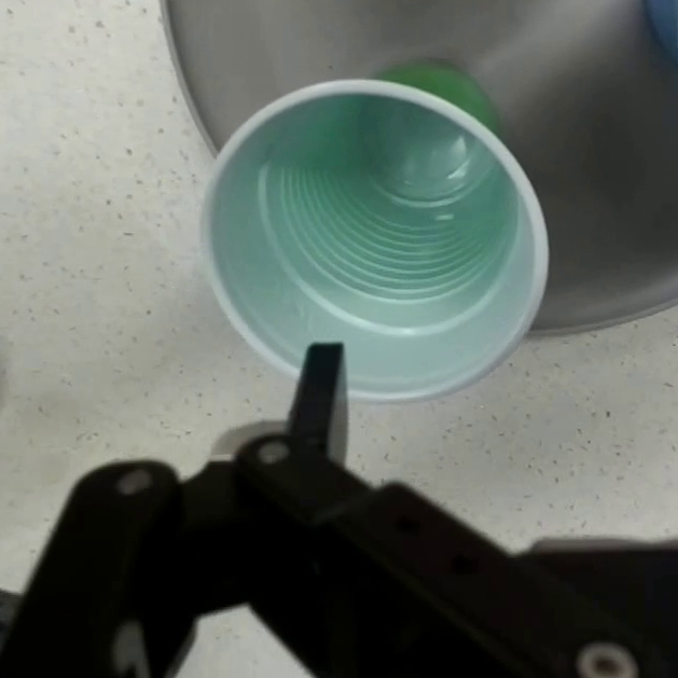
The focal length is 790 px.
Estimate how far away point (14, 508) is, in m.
0.427
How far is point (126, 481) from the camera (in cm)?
10.5
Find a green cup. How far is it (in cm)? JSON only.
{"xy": [382, 235], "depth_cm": 29.4}
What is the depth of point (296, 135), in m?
0.241
